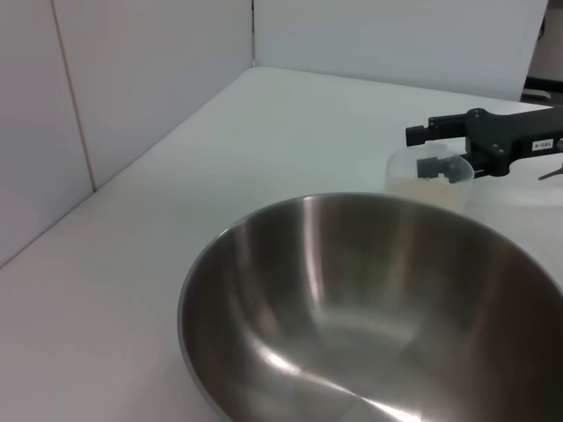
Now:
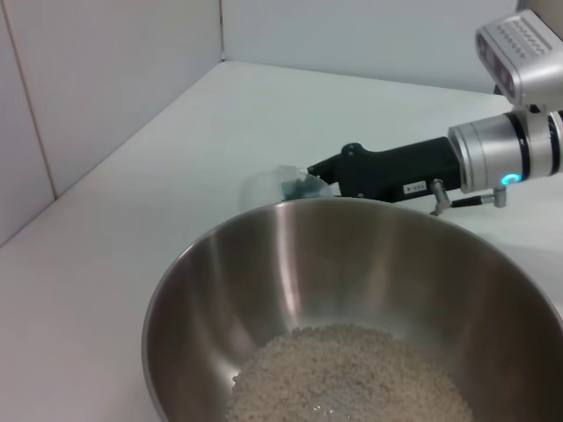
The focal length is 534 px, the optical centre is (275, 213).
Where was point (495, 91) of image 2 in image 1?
[519, 98]
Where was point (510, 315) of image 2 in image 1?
[522, 305]
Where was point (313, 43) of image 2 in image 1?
[341, 48]
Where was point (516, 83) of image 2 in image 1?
moved
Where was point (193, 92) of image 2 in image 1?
[224, 94]
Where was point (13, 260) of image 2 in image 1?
[58, 246]
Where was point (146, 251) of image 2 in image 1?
[179, 241]
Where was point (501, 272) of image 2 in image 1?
[515, 265]
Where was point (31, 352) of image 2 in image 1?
[74, 328]
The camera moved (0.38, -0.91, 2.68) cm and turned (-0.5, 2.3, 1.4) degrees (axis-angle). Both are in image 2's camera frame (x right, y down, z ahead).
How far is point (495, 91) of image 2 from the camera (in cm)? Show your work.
Match in image 1: (519, 98)
Lens distortion: small
With the camera's turn undone = (519, 98) rotated by (0.5, -2.3, -1.4) degrees = (491, 90)
Parallax in x = 491 - 495 = -4 px, too small to triangulate
Estimated depth ~ 72.8 cm
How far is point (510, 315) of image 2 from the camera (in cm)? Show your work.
Match in image 1: (522, 305)
Lens distortion: small
With the camera's turn undone = (522, 305) rotated by (0.5, -2.3, -1.4) degrees = (498, 293)
Parallax in y = 293 - 315 = -22 px
Pixels from centre = 293 - 213 = 80 px
Depth = (focal length * move down - pixels from centre * move ahead) / parallax = (534 * (-0.91) - 80 * 2.68) / (-22) = (-485.94 - 214.4) / (-22) = -700.34 / (-22) = 31.8 cm
